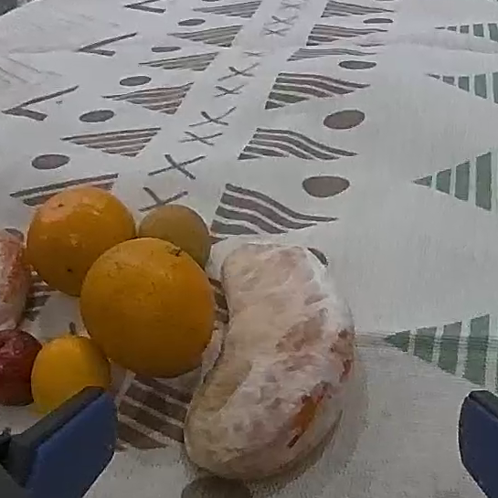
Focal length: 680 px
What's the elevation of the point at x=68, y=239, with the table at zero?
Its height is 24 mm.
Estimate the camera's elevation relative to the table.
The camera is at 157 mm.
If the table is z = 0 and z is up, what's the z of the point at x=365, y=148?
It's 0 mm up.
